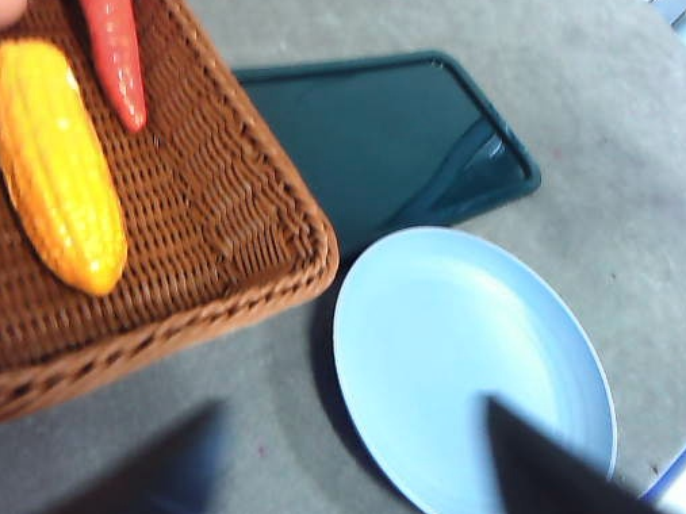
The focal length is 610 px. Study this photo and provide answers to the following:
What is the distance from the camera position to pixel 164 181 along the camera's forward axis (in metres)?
0.361

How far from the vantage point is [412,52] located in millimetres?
563

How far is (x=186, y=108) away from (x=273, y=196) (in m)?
0.082

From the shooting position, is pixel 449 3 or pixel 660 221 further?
pixel 449 3

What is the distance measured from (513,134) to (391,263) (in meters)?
0.232

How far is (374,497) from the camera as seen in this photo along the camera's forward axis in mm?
325

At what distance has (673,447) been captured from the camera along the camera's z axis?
0.441 meters

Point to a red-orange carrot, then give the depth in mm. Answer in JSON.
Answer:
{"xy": [108, 22], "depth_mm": 355}

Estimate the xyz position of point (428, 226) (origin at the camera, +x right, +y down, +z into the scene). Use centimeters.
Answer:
(6.3, -2.2, 45.1)

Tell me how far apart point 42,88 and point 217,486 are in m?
0.207

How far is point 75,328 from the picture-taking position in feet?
0.967

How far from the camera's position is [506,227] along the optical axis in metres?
0.495

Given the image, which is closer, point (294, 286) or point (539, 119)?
point (294, 286)

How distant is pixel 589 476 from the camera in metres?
0.086

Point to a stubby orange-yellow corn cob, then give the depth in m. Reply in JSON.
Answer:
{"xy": [54, 165], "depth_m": 0.283}

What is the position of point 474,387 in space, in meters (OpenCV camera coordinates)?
(0.083, 0.083, 0.388)

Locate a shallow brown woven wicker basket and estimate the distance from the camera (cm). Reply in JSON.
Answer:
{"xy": [252, 227], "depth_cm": 34.1}

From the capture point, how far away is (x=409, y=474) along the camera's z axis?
0.334 metres

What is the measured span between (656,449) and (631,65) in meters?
0.530

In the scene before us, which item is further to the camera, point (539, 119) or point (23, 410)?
point (539, 119)
